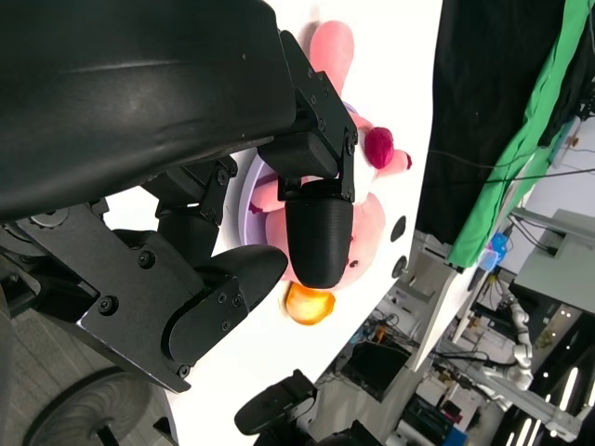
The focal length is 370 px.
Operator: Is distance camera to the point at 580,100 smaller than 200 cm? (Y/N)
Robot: Y
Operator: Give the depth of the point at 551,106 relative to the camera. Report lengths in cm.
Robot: The point at 551,106 sits about 90.6 cm away.
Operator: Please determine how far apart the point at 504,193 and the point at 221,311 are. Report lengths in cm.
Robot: I get 102.4 cm.
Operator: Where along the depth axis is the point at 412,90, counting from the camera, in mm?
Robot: Roughly 539 mm from the viewpoint.
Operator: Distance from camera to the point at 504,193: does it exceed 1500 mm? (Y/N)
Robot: N
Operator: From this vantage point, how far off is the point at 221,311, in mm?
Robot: Approximately 101 mm.
